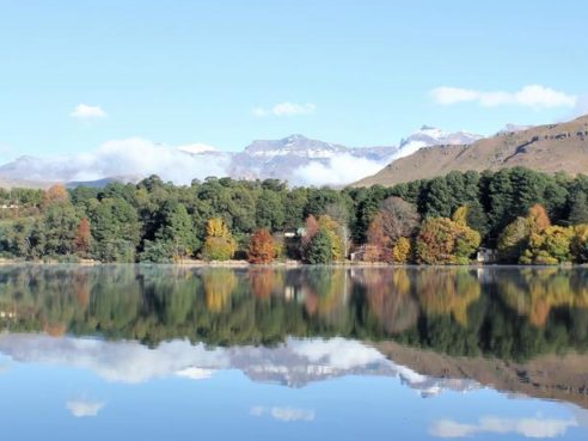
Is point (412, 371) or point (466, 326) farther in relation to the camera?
point (466, 326)

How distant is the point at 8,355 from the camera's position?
32.2m

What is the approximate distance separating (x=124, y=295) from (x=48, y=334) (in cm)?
2232

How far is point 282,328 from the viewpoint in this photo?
40.5 m

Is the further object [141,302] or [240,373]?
[141,302]

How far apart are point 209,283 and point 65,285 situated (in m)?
10.7

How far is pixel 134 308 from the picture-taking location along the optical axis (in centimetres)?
5026

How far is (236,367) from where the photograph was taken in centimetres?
2921

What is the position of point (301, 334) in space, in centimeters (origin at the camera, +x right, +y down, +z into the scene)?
(30, 441, 3802)

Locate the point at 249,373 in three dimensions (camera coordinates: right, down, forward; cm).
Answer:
(-128, 436, 2797)

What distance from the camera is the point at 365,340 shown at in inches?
1417

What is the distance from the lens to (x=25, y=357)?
31508 millimetres

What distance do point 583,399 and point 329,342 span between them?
1377cm

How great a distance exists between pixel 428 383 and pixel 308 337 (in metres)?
11.5

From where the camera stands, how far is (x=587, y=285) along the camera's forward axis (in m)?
70.1

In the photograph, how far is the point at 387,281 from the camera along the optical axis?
261ft

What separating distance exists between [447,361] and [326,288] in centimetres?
4014

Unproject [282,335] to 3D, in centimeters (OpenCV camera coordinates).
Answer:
(-44, 442, 3774)

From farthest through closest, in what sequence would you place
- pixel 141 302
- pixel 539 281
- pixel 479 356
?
pixel 539 281 → pixel 141 302 → pixel 479 356

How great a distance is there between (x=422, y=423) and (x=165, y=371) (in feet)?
33.9

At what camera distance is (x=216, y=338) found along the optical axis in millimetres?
36746

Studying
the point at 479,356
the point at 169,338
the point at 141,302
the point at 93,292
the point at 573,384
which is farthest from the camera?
the point at 93,292
